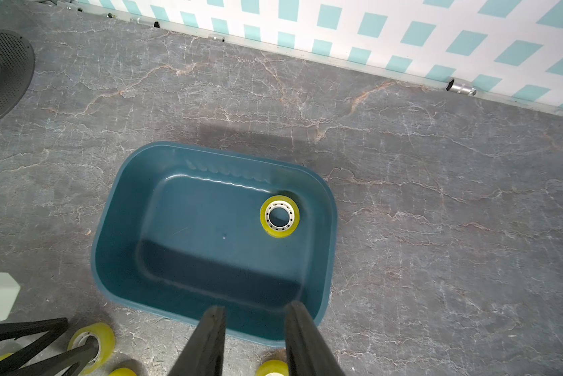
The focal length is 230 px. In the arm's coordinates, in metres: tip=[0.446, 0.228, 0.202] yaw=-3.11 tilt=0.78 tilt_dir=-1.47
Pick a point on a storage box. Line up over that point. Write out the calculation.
Storage box: at (112, 208)
Where the gripper would land: (266, 292)
Gap right in the image ≈ -0.172 m
Gap up in the image ≈ 0.082 m
Image right, in the arm's axes = (cos(yaw), sin(yaw)) = (cos(-3.11), sin(-3.11)) = (-1.000, -0.032)
Image up, in the arm's axes = (-sin(yaw), cos(yaw)) = (0.032, -1.000)
Move = gap right × image right + gap up × image up = -0.172 × (-1.000, -0.032) + 0.082 × (0.032, -1.000) = (0.175, -0.076) m
Goal = tip + move = (0.446, 0.228) + (0.175, -0.076) = (0.621, 0.152) m
Distance to move = √(0.175² + (-0.076)²) = 0.191 m
Lined up before moving (within 0.02 m)? 0.191 ≥ 0.02, so no
